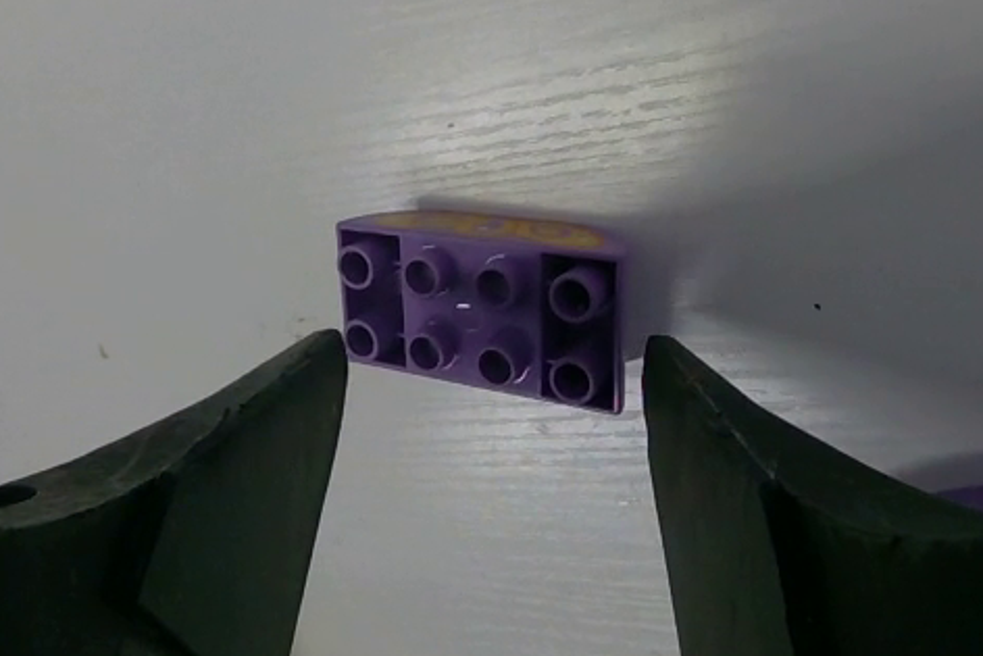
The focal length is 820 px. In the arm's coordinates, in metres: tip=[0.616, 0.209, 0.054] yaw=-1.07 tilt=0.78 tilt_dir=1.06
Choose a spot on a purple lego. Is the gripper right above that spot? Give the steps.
Purple lego: at (500, 305)
Going straight down, the gripper lands at: (503, 343)
Offset right in the picture ≈ -0.001 m
Offset up in the picture ≈ 0.007 m
Picture right, in the arm's axes = (cos(yaw), sin(yaw)) = (cos(-1.07), sin(-1.07)) = (0.480, -0.877)
Picture up, in the arm's axes = (-sin(yaw), cos(yaw)) = (0.877, 0.480)
Move = offset right × picture right + offset up × picture up = -0.001 × (0.480, -0.877) + 0.007 × (0.877, 0.480) = (0.006, 0.004) m
Goal = tip + move = (0.616, 0.209) + (0.006, 0.004) = (0.622, 0.213) m
Length of the move = √(0.006² + 0.004²) = 0.007 m
Lined up (within 0.02 m)? 0.007 < 0.02, so yes
